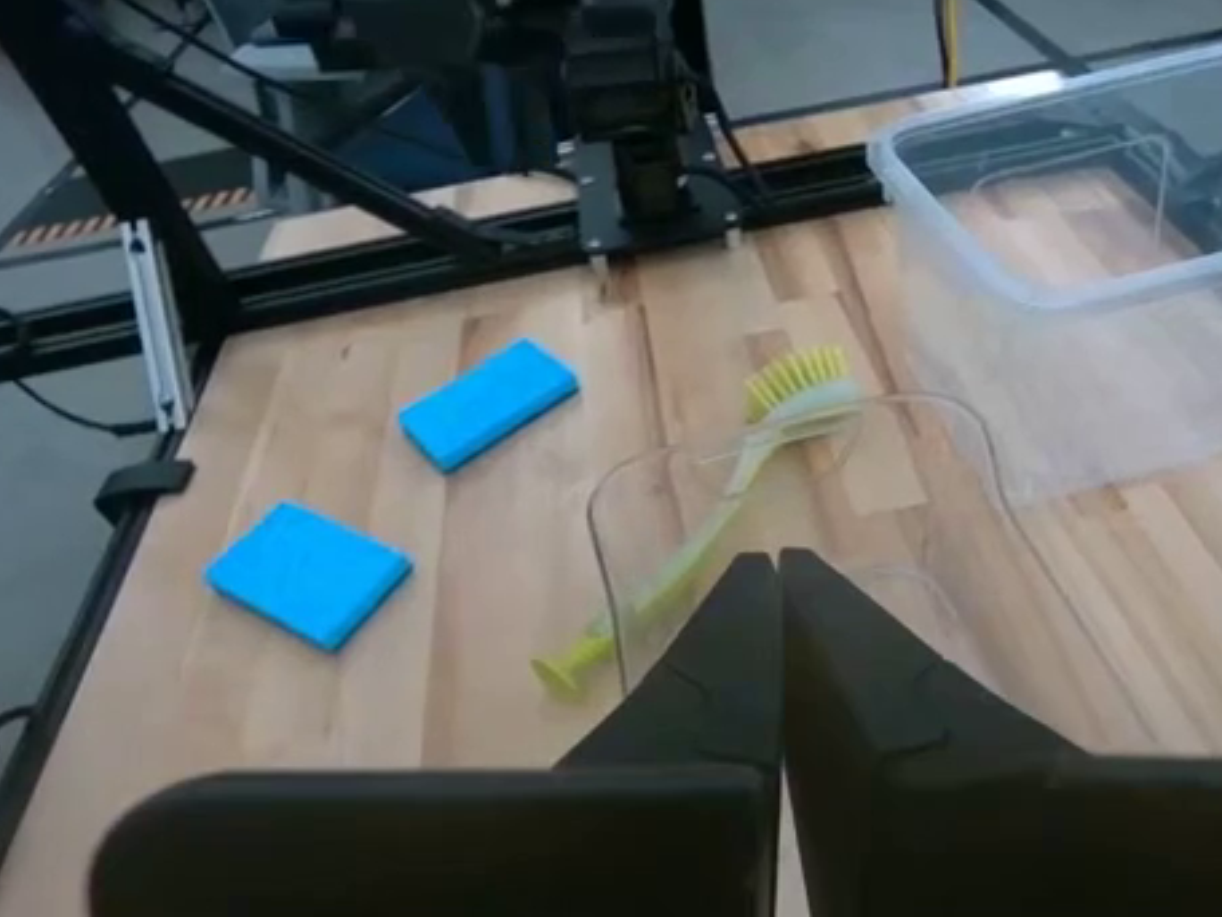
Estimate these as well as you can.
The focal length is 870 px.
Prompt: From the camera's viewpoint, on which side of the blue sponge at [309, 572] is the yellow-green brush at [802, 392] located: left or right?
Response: right

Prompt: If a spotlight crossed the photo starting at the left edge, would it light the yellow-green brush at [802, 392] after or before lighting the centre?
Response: after

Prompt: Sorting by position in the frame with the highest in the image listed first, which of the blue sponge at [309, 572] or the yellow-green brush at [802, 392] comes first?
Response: the yellow-green brush

